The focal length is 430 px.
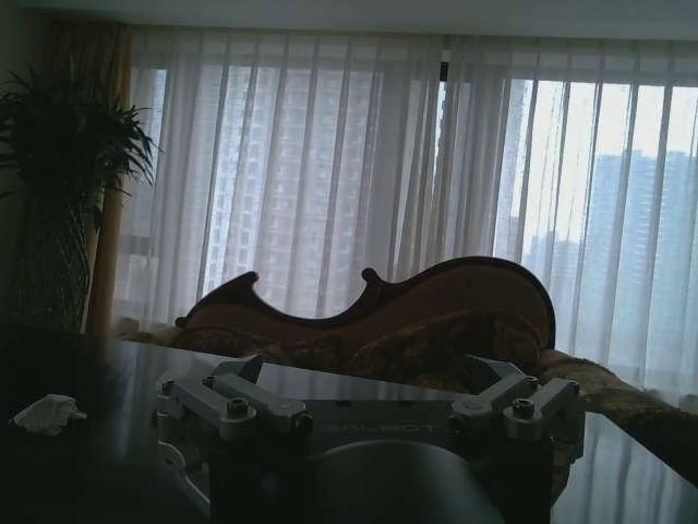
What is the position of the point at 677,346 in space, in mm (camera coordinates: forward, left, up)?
(2211, -1746, -433)

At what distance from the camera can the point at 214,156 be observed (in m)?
2.612

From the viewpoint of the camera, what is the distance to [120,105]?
2.597 meters

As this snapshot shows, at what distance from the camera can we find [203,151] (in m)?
2.632

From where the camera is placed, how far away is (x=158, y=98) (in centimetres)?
268.9

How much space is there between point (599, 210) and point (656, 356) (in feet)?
2.702

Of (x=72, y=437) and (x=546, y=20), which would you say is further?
(x=546, y=20)

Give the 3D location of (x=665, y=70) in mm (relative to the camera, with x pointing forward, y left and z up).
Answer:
(2270, -1724, 1039)

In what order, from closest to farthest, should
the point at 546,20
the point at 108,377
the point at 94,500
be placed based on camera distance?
the point at 94,500, the point at 108,377, the point at 546,20

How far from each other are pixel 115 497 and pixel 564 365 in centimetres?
145.5

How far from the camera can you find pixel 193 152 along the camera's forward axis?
2643 millimetres

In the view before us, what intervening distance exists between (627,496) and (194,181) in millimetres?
2643

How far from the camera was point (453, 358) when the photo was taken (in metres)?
1.544

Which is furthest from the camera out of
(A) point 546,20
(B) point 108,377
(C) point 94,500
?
(A) point 546,20

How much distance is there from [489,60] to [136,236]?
2381 mm

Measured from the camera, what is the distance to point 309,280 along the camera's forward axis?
2517mm

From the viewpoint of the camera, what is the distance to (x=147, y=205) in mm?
2689

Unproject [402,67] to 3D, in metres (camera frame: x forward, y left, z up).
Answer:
(2.468, -0.340, 1.145)

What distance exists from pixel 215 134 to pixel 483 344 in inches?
79.04

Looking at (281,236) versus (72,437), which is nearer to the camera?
(72,437)

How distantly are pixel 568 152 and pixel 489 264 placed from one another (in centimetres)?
104.3

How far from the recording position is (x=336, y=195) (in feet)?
8.221

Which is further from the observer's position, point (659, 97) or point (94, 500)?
point (659, 97)
